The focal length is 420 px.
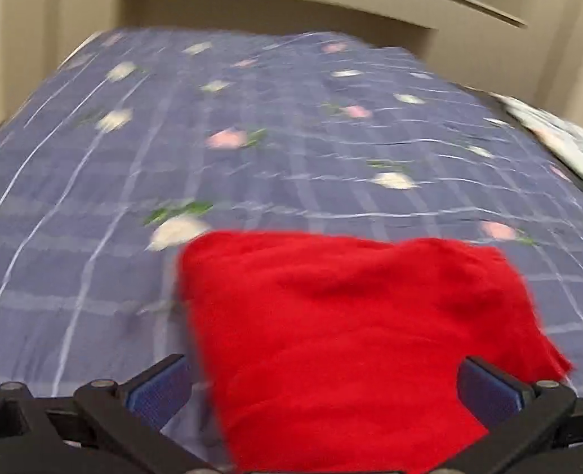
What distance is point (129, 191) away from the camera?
1.271ft

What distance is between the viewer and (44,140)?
44.0 cm

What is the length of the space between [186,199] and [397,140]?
364 mm

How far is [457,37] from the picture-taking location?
161.5 cm

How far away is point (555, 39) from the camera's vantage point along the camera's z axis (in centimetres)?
162.9

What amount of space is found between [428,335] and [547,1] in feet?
6.816

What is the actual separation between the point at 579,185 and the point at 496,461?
941 millimetres

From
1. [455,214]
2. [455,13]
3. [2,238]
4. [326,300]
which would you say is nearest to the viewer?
[326,300]

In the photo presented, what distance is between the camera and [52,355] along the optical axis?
227 millimetres

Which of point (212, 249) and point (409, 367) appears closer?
point (409, 367)

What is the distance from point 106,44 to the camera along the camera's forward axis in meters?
0.867

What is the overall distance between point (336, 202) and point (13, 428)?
391mm

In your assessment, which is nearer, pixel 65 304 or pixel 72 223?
pixel 65 304

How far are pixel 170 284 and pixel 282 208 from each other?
0.503 ft

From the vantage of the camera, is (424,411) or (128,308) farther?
(128,308)

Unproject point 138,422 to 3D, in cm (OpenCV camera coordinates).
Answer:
(-3.2, 3.8, 7.7)

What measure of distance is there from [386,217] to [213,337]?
0.263m

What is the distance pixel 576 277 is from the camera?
0.385 metres

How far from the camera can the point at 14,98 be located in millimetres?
1445

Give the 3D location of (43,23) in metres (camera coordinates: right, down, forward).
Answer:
(-1.006, -0.857, 1.300)

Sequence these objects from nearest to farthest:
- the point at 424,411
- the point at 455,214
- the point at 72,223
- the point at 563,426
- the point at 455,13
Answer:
the point at 563,426, the point at 424,411, the point at 72,223, the point at 455,214, the point at 455,13

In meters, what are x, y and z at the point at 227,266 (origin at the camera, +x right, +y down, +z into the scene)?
(-0.041, 0.019, 0.261)

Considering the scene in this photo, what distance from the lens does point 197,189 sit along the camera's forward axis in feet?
1.334
